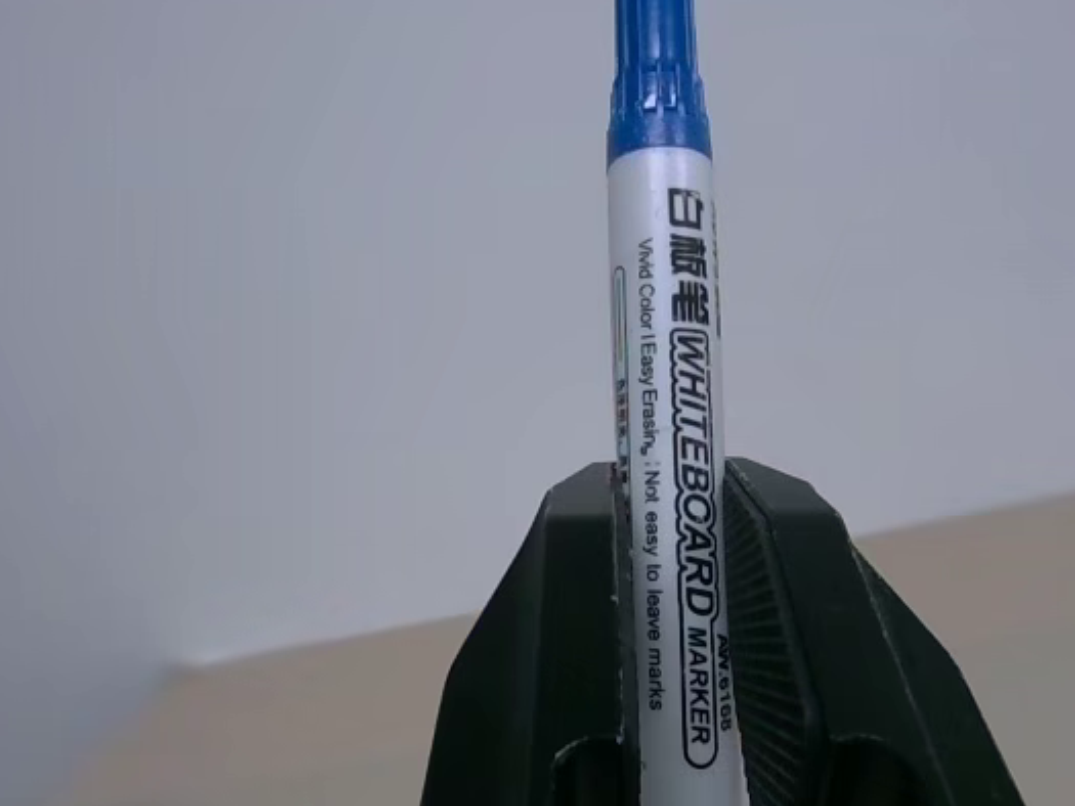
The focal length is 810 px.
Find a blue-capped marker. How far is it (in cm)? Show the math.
Position in the image: (666, 539)
Edge pixels: (618, 422), (720, 418)
Size in pixels = √((720 - 618)² + (422 - 418)²) = 102 px
True size ≈ 1.2 cm
Distance = focal length × true size / size in pixels = 810 × 1.2 / 102 = 9.5 cm
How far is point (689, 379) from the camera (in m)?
0.096
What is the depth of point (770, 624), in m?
0.070
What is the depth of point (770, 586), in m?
0.071
